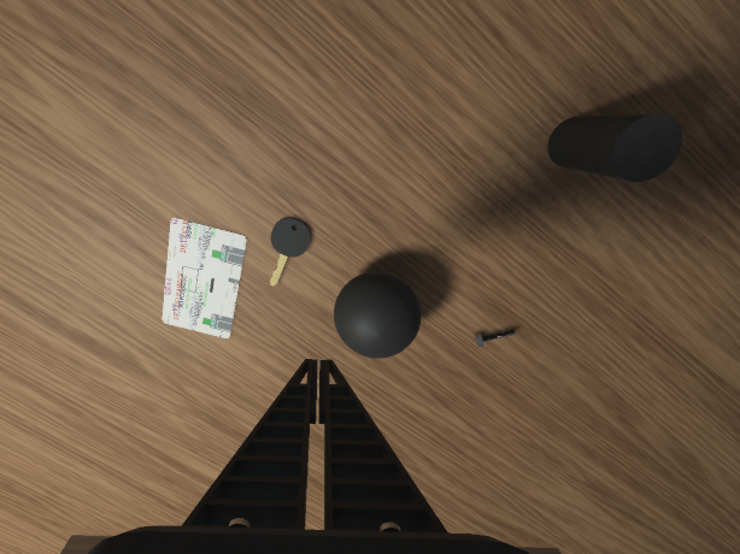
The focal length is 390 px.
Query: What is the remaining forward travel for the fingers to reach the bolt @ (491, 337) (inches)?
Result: About 3.8 inches.
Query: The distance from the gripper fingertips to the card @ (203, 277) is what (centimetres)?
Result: About 14.3 centimetres.
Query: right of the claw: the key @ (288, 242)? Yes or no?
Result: No.
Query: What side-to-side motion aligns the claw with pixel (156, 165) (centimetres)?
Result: 10.9 centimetres left.
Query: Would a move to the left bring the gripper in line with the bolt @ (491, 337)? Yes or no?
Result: No.
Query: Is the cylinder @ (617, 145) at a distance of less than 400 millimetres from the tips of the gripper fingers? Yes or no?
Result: Yes.
